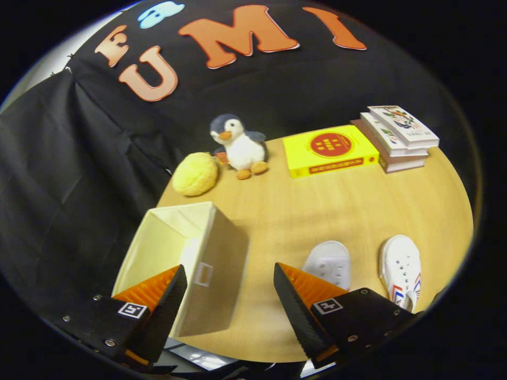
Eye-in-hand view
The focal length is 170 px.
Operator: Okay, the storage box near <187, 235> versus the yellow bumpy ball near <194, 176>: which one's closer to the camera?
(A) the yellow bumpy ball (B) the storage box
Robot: B
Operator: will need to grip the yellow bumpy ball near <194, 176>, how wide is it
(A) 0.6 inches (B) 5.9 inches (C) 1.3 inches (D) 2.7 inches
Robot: B
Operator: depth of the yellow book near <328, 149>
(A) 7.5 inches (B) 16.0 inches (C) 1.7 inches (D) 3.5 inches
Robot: B
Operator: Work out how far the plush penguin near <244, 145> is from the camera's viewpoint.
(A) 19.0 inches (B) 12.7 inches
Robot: A
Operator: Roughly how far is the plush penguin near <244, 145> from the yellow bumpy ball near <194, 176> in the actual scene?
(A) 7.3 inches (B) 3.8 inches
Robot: A
